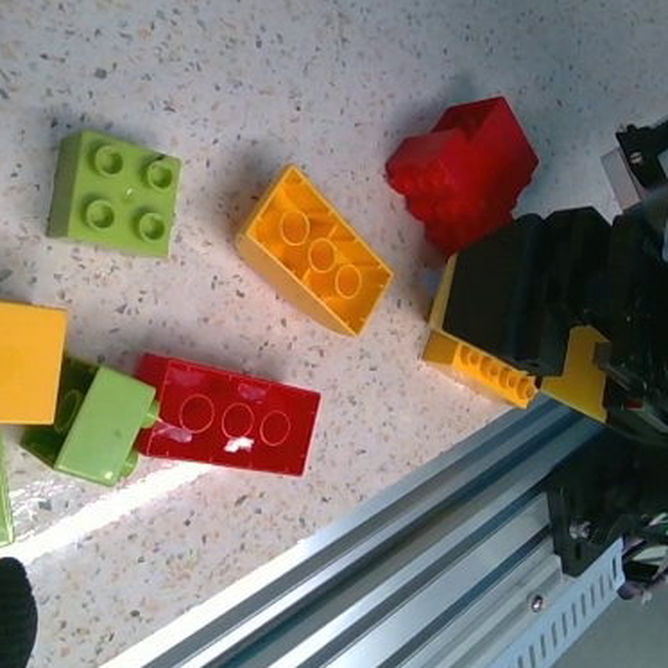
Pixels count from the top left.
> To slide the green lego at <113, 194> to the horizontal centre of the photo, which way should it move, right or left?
Right.
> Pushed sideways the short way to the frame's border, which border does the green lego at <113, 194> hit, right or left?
Left.
